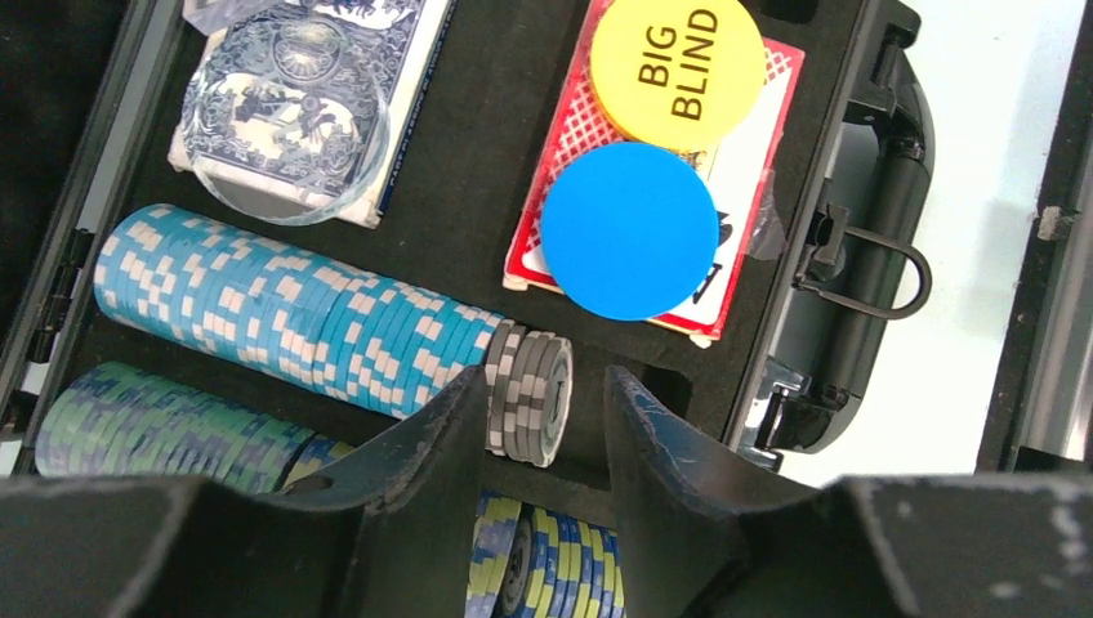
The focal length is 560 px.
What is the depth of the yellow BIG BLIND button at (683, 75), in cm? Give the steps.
Actual span ~ 4.9 cm
Edges: (592, 75), (764, 75)
Span in the image = 764 - 592 = 172 px
Distance = focal length * actual span / span in the image = 560 * 4.9 / 172 = 16.0 cm
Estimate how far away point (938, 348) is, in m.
0.222
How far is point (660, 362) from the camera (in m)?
0.169
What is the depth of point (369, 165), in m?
0.159
